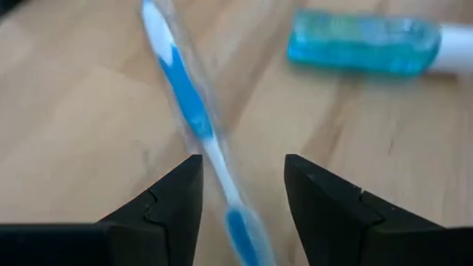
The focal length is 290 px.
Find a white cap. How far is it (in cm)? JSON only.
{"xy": [464, 44], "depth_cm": 13.5}
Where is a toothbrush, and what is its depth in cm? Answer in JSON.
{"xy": [243, 224], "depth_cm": 11.5}
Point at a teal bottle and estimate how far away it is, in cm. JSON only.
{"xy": [367, 43], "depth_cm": 14.1}
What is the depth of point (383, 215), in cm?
6.1
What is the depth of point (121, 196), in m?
0.128
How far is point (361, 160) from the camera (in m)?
0.130
